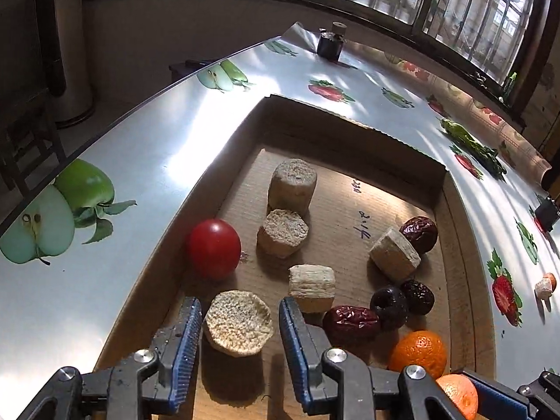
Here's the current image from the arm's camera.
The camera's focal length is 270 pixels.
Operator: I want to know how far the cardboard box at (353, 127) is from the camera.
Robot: Approx. 0.224 meters
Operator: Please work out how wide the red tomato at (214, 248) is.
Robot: Approx. 0.029 meters
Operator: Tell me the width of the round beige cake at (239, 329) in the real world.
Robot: Approx. 0.031 meters
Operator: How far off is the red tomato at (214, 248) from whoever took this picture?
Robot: Approx. 0.133 meters
